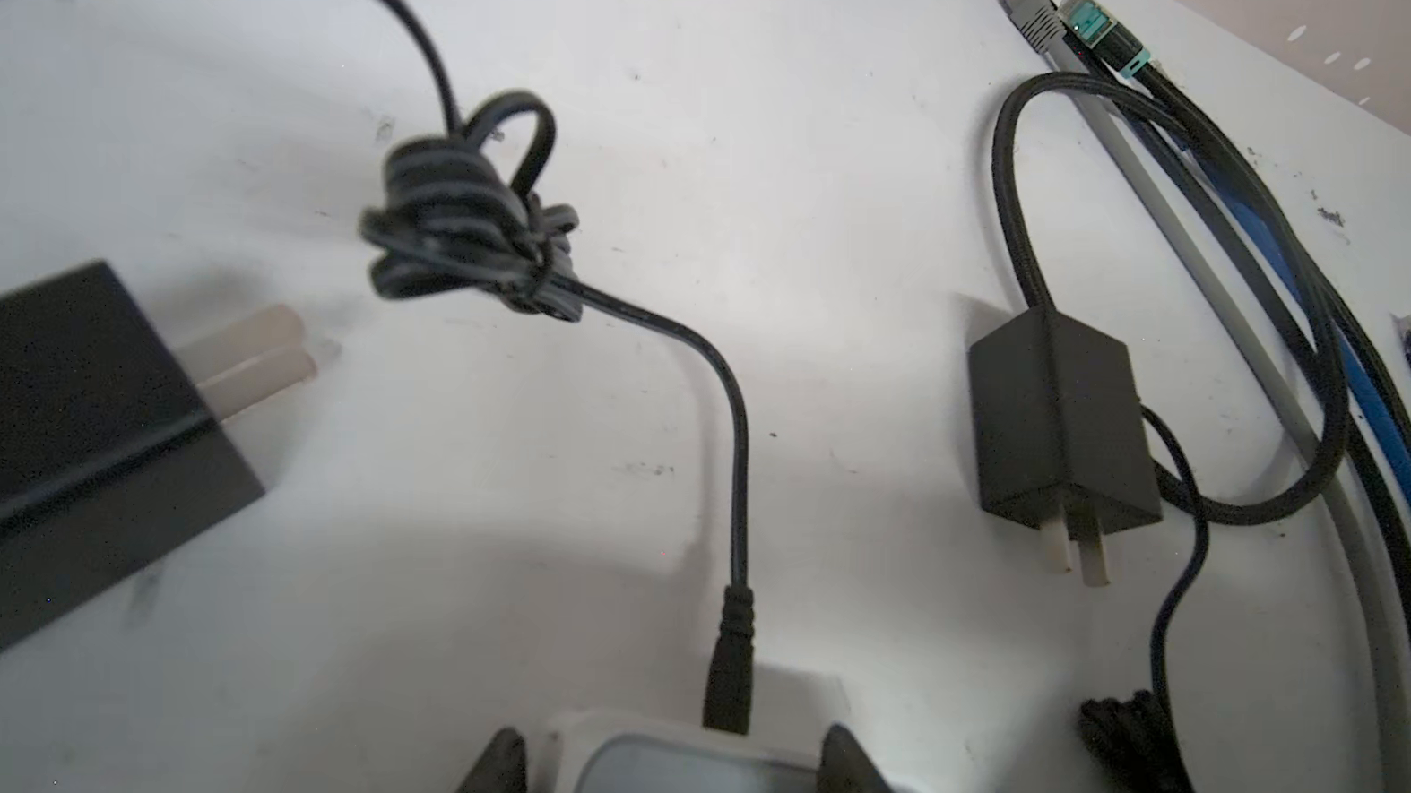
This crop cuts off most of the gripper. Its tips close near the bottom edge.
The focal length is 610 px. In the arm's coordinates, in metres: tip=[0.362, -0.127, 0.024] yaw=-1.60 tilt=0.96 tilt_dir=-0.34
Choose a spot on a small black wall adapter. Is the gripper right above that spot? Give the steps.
Small black wall adapter: at (1063, 448)
Spot straight below the gripper: (663, 760)
Gap right in the picture ~ 0.098 m
Gap up in the picture ~ 0.058 m
Picture right, in the arm's axes = (cos(yaw), sin(yaw)) = (cos(-1.60), sin(-1.60)) = (-0.029, -1.000)
Picture up, in the arm's axes = (-sin(yaw), cos(yaw)) = (1.000, -0.029)
Move = gap right * picture right + gap up * picture up = 0.098 * (-0.029, -1.000) + 0.058 * (1.000, -0.029) = (0.055, -0.100) m
Target = tip + move = (0.362, -0.127) + (0.055, -0.100) = (0.417, -0.227) m
Distance to move = sqrt(0.055**2 + (-0.100)**2) = 0.114 m
Lined up (within 0.02 m)? 0.114 >= 0.02, so no
